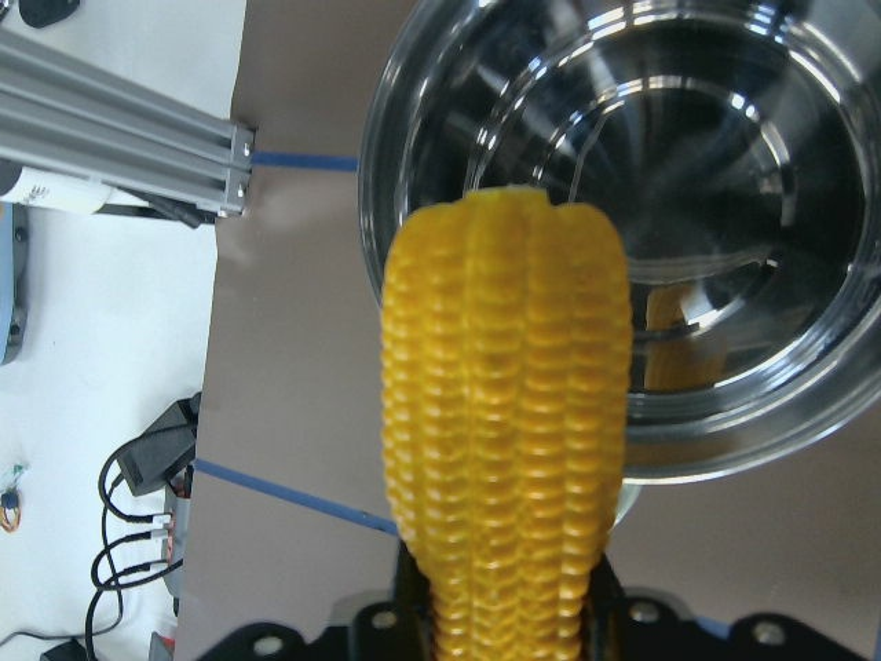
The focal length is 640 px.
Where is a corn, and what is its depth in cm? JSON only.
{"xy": [505, 302], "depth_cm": 10.6}
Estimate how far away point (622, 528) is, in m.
0.377
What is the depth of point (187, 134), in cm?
46.4
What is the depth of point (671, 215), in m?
0.337
